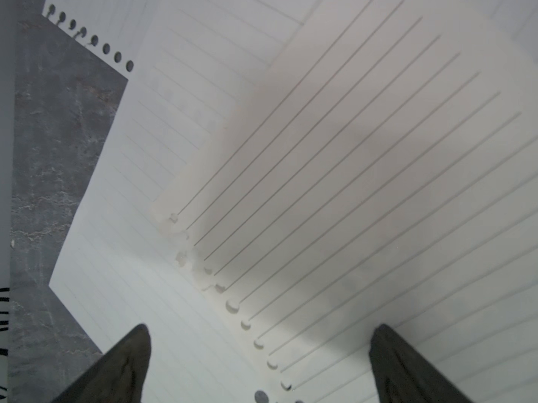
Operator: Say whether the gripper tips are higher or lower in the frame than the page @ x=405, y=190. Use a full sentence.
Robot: The gripper tips are lower in the frame.
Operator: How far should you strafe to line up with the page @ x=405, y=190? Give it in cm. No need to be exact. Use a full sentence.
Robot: Centering the tool tip on the page @ x=405, y=190 calls for a sideways translation of 5cm right.
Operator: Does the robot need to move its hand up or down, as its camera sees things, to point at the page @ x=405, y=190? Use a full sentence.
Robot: For pointing at the page @ x=405, y=190, the required shift in the wrist image is up.
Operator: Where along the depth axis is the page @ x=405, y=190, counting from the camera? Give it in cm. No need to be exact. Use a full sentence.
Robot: The distance between the lens and the page @ x=405, y=190 is 9cm.
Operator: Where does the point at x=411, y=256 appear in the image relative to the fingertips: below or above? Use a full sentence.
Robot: In the image, the point at x=411, y=256 is above the fingertips.
